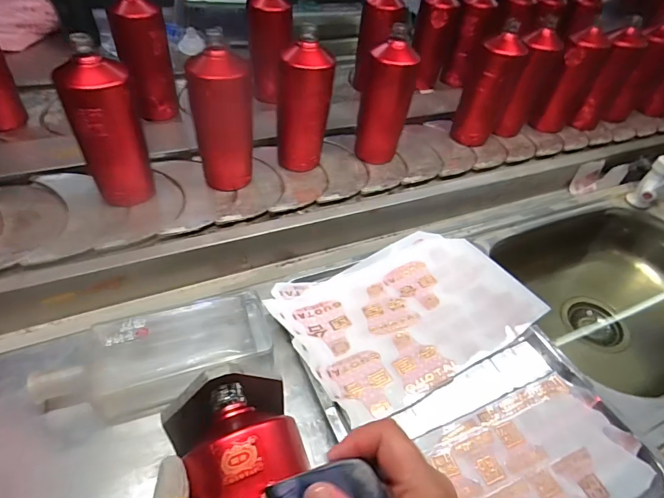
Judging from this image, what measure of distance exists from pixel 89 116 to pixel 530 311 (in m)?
0.575

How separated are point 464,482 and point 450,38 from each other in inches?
35.62

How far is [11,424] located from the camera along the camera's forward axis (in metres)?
0.383

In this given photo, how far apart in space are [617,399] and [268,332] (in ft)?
1.284

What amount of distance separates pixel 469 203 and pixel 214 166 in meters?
0.435

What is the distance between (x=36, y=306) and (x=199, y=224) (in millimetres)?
212

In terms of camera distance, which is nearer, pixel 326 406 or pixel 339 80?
pixel 326 406

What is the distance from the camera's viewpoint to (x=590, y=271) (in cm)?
71.0

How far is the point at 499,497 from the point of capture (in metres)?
0.367

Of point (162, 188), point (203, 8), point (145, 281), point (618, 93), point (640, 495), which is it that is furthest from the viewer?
point (203, 8)

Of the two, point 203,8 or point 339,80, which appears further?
point 203,8

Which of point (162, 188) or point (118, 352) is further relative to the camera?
point (162, 188)

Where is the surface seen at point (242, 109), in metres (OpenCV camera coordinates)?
(-0.123, -0.192, 0.557)

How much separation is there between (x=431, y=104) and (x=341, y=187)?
0.400 m

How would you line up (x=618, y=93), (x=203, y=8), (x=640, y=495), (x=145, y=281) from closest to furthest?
1. (x=640, y=495)
2. (x=145, y=281)
3. (x=618, y=93)
4. (x=203, y=8)

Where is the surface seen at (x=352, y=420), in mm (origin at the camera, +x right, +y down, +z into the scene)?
(21, 171, 403)

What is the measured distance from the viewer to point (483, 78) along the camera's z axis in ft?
2.307

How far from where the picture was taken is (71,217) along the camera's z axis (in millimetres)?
555

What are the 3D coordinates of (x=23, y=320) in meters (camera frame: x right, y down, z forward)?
(-0.369, 0.086, 0.485)

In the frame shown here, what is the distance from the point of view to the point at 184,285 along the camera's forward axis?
534 mm

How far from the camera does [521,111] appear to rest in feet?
2.629

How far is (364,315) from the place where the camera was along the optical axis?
504 mm

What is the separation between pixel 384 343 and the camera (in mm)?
479
